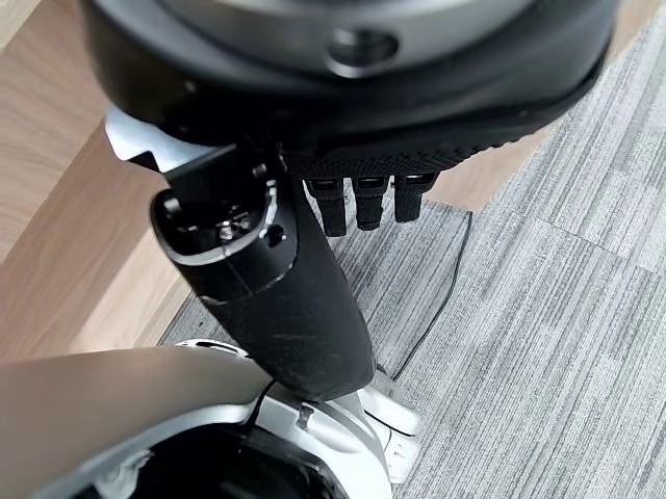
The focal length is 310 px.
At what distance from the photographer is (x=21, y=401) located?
7.7 centimetres

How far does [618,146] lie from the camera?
1.792 feet

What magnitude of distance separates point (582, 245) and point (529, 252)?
8.6cm

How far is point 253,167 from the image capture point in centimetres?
6.0

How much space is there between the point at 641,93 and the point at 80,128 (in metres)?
0.986

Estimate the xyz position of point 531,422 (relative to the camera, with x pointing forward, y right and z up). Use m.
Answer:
(0.482, 0.304, -0.251)

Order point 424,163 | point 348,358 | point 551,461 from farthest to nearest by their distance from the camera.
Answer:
point 551,461 → point 348,358 → point 424,163

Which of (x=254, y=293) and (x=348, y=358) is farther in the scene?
(x=348, y=358)

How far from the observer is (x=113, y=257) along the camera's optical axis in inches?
18.31

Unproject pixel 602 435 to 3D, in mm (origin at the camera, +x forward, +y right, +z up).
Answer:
(469, 404, -265)

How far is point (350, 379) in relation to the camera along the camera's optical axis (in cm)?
11.1

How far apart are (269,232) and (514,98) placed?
0.049m

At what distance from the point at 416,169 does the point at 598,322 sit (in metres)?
0.597

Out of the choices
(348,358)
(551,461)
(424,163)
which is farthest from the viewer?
(551,461)

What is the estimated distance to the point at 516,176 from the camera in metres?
0.552

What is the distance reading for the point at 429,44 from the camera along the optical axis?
42mm

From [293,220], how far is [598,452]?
25.21 inches

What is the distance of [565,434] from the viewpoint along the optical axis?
47.1 centimetres

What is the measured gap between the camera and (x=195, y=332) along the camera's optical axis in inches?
19.26

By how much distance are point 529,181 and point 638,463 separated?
0.463 m

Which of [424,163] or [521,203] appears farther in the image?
[521,203]

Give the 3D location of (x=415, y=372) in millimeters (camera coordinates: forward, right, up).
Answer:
(507, 134, -183)

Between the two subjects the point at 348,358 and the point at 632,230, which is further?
the point at 632,230
